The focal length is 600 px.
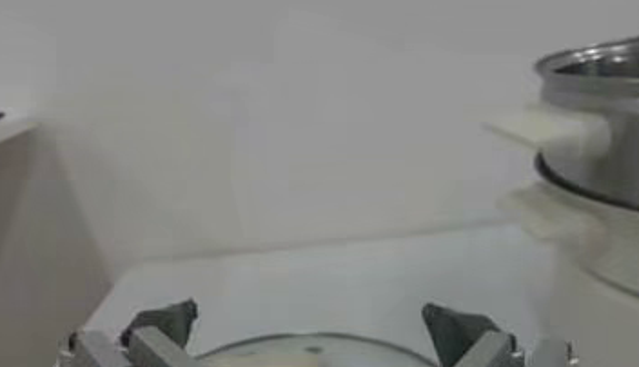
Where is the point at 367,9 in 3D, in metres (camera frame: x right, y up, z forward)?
(0.054, 0.195, 0.670)

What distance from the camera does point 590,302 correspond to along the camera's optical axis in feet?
1.35

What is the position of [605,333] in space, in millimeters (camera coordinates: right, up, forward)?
(187, -98, 401)

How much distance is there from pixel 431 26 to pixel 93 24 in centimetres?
38.8

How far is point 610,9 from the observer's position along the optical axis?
26.38 inches

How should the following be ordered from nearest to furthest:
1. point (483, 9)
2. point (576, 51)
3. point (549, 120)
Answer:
point (549, 120) → point (576, 51) → point (483, 9)

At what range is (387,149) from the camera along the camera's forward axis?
71.0 centimetres

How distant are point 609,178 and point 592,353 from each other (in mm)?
129

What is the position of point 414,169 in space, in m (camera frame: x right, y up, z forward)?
(0.112, 0.017, 0.716)

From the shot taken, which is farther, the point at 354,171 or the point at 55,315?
the point at 55,315

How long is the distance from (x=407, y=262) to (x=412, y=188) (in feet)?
0.34

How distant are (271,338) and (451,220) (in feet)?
0.97

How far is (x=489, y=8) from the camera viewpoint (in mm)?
670

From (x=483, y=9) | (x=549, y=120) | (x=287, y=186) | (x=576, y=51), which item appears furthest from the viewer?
(x=287, y=186)

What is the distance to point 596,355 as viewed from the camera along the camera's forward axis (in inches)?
16.37

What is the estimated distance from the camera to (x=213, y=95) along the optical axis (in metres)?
0.70

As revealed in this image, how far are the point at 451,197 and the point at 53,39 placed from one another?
0.51m

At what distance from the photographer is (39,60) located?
68.8 cm

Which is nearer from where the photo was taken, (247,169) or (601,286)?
(601,286)

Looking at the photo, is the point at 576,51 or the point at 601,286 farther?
the point at 576,51

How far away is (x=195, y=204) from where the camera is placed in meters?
0.73

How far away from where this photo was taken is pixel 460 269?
62.7cm

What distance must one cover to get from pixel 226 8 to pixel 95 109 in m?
0.20
